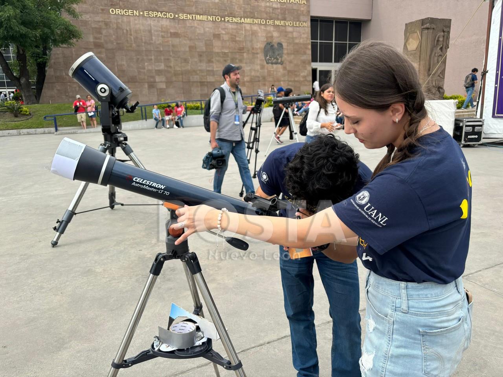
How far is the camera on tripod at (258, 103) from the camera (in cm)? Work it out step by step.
Endpoints: (262, 90), (256, 113)
True size ≈ 37.4 cm
Size in pixels = √((262 - 256)² + (113 - 90)²) = 24 px
Focal length ≈ 370 px
Depth = focal length · true size / size in pixels = 370 · 37.4 / 24 = 576.6 cm
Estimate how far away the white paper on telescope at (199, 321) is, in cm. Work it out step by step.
Endpoints: (169, 312), (219, 337)
True size ≈ 25.0 cm
Size in pixels = √((219 - 169)² + (337 - 312)²) = 56 px
Depth = focal length · true size / size in pixels = 370 · 25.0 / 56 = 165.2 cm
